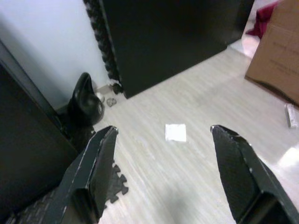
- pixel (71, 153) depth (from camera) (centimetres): 72.7
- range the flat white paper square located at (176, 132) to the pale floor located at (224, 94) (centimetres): 36.3
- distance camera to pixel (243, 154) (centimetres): 7.7
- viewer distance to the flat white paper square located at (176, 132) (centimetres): 92.2
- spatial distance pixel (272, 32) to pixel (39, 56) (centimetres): 102.7
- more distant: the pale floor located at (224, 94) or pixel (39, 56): pale floor located at (224, 94)
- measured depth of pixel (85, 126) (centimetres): 95.0
